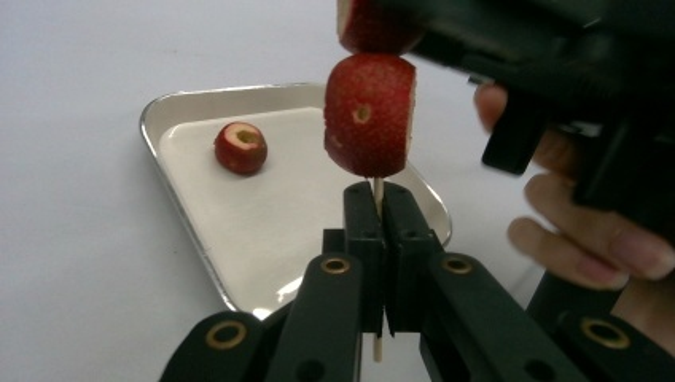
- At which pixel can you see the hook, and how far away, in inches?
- I can't answer that: there isn't a hook in the photo.
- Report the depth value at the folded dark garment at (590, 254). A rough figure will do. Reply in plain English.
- I'd need a view that shows the folded dark garment, and this one doesn't.
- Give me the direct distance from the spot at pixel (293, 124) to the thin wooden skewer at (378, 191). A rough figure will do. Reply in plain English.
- About 6 inches apart.
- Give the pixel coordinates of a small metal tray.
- (150, 120)
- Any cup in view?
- No.
